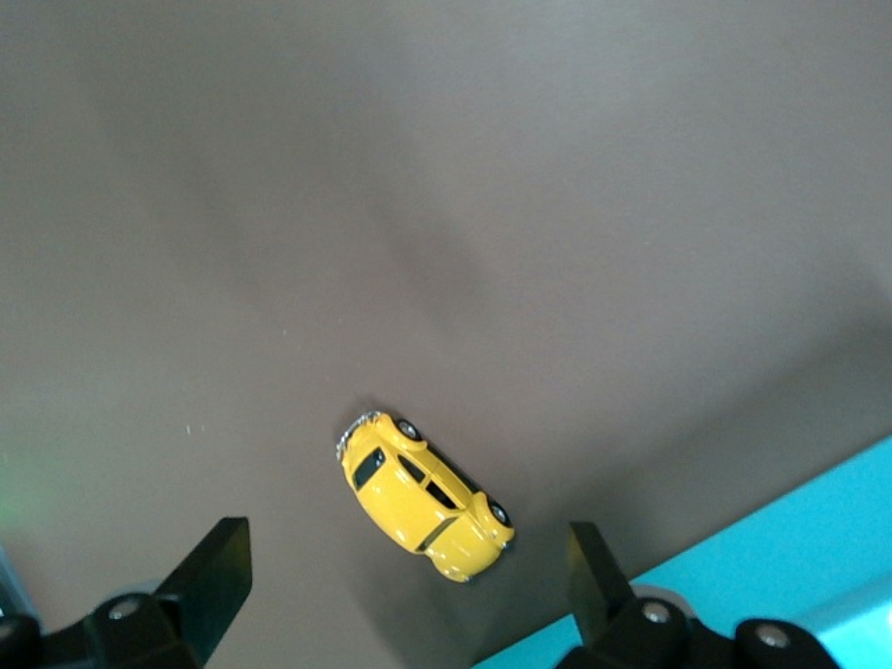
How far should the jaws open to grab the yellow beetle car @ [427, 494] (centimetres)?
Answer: About 5.0 centimetres
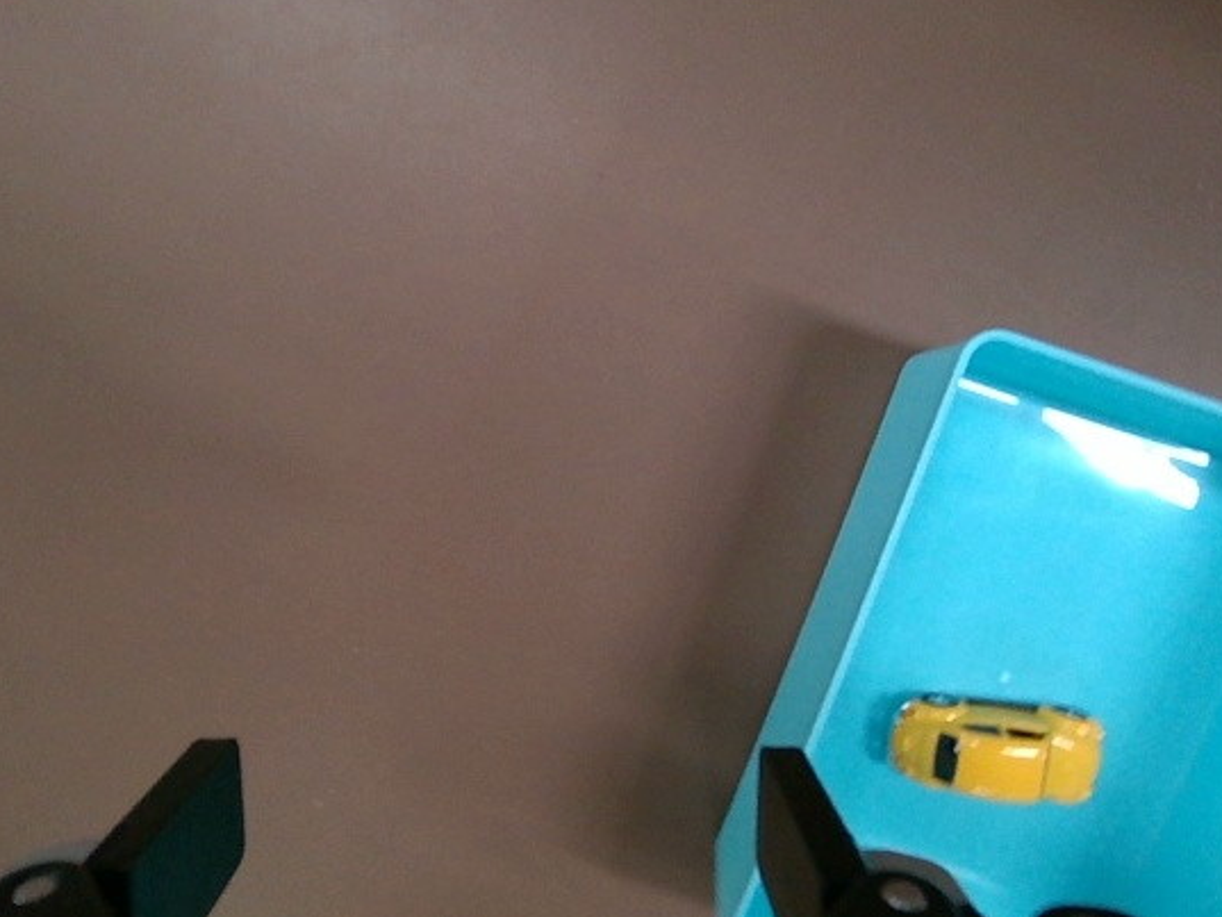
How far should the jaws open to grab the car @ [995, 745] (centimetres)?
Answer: About 4.8 centimetres
